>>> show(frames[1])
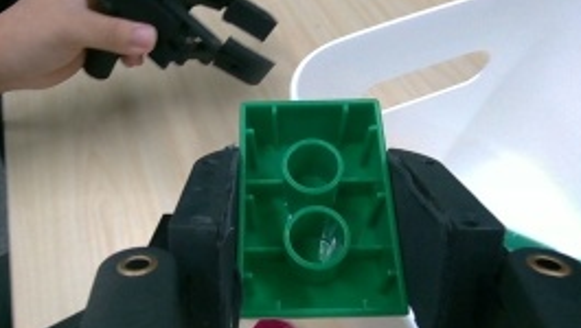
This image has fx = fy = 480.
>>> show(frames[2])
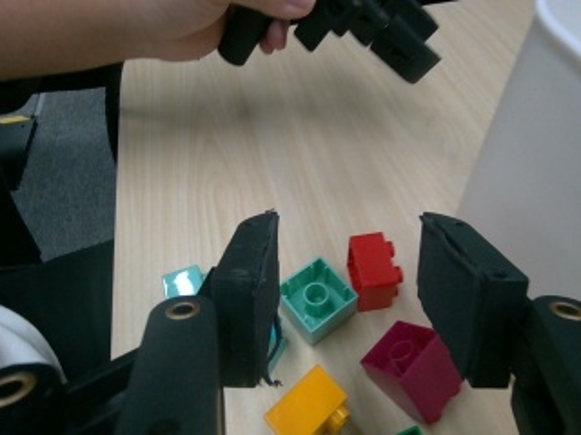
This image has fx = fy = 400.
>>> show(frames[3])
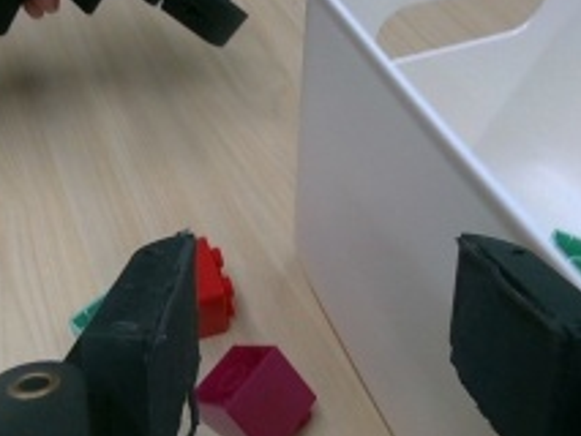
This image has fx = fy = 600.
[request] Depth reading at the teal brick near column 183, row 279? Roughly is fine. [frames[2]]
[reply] 0.20 meters
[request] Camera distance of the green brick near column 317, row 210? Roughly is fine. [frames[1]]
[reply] 0.09 meters
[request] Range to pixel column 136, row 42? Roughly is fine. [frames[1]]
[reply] 0.30 meters
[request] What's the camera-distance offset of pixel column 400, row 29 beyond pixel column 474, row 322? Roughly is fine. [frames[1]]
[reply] 0.15 meters
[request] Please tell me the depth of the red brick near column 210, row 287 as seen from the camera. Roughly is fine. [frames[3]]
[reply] 0.24 meters
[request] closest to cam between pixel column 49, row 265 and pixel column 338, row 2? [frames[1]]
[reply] pixel column 49, row 265
